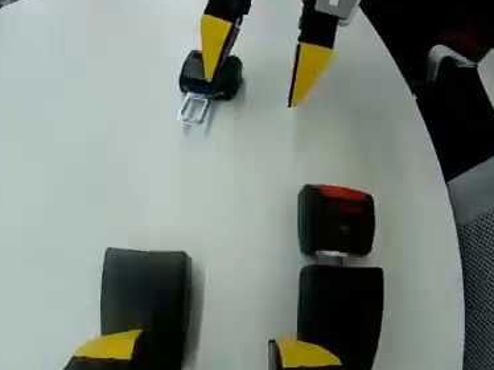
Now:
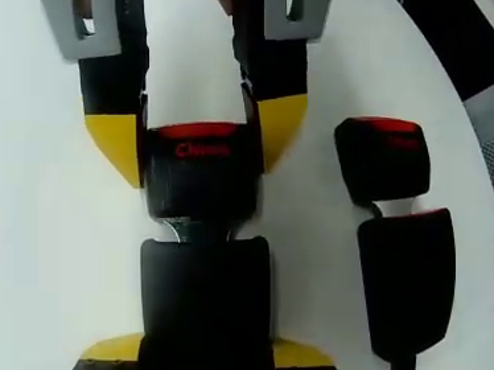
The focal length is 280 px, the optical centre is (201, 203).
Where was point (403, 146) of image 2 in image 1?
[350, 211]
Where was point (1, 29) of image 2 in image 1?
[66, 56]
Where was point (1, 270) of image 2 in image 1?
[25, 242]
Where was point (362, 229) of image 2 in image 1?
[303, 274]
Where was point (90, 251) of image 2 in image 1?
[95, 245]
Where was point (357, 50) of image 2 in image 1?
[347, 130]
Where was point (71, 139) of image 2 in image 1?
[103, 162]
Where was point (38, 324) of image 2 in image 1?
[41, 288]
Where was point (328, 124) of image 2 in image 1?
[299, 189]
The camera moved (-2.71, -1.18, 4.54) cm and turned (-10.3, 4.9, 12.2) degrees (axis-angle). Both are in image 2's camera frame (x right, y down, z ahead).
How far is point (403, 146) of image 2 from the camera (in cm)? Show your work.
Same point in image 1: (350, 211)
Lens distortion: too large to triangulate
Depth ≈ 10.9 cm
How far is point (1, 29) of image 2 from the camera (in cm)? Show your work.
Same point in image 1: (66, 56)
Lens distortion: too large to triangulate
Depth ≈ 18.4 cm
